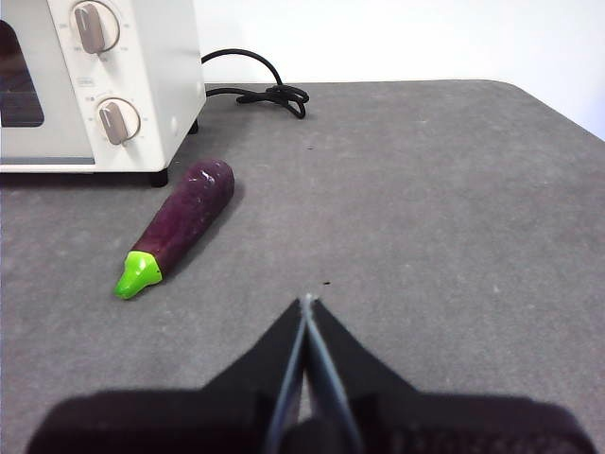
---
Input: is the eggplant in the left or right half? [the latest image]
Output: Left
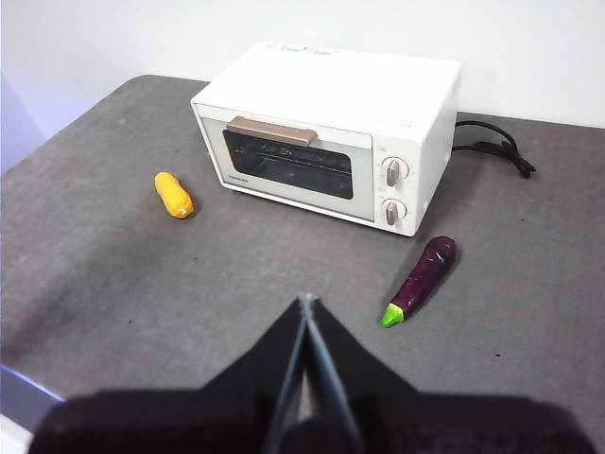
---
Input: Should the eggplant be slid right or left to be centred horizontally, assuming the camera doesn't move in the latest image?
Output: Left
